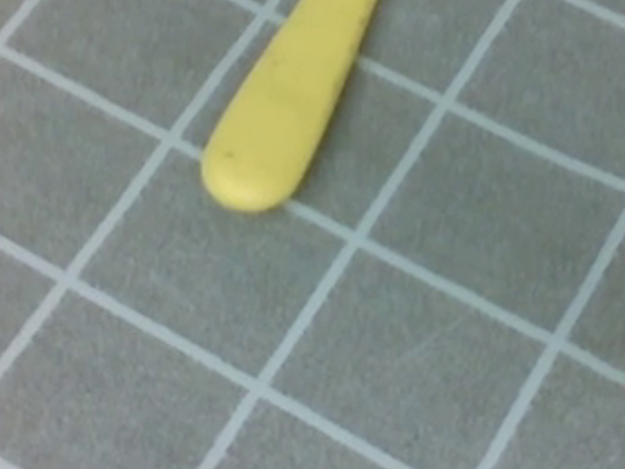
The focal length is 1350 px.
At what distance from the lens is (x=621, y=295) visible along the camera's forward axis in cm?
27.3

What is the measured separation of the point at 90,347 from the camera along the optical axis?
27.4 centimetres

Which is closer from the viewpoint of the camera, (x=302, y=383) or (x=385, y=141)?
(x=302, y=383)

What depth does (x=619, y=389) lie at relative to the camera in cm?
26.5

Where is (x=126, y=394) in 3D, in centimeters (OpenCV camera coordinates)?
(-3.7, 3.2, 27.0)

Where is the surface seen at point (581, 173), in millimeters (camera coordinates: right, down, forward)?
(57, -13, 285)

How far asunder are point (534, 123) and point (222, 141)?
0.067 metres

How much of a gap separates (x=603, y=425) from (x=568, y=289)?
0.029m

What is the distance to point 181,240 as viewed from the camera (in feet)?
0.928

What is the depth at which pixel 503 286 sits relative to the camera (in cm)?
27.5

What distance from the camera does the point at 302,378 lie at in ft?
0.883

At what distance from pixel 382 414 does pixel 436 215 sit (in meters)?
0.045

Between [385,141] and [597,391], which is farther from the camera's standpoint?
[385,141]

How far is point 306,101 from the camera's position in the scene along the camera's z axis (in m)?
0.287

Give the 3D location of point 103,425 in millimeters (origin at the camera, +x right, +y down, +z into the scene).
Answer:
(-41, 37, 267)

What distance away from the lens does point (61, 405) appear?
0.885 feet

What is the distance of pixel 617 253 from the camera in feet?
0.907

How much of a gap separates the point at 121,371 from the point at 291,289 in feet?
0.123

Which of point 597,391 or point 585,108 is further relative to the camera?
point 585,108

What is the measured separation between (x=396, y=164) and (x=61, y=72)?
77mm

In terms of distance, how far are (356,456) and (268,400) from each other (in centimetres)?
2.1
